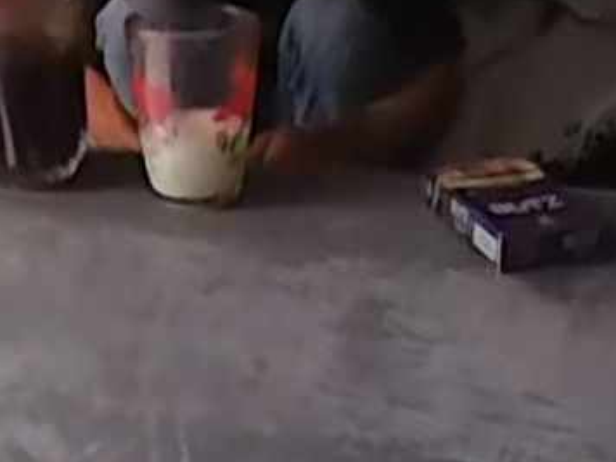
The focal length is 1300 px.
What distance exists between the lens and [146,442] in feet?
2.28

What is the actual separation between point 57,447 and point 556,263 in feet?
0.99

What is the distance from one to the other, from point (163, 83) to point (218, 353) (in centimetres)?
14.0

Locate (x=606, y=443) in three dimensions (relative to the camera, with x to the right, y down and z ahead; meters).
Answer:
(0.140, 0.100, 0.610)

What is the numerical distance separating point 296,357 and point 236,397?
0.147ft

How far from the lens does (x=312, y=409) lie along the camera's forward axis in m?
0.65

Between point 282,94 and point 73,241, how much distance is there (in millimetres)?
952

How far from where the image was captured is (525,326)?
590 mm

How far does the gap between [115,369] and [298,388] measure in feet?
0.34

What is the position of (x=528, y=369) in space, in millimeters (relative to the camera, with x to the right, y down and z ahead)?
(102, 64, 603)

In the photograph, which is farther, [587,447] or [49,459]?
[49,459]

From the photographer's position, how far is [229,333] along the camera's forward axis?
65.5 centimetres

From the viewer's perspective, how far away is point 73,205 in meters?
0.68

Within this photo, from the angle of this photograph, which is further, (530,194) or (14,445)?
(14,445)

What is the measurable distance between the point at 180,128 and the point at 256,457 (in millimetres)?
176

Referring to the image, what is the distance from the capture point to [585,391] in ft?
1.97

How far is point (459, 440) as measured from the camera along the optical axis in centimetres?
63.4

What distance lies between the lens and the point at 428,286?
0.61 metres

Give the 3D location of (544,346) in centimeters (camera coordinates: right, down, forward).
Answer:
(10.8, 5.3, 59.5)

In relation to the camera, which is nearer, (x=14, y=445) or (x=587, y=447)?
(x=587, y=447)

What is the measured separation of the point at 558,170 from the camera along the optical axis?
1.87 meters
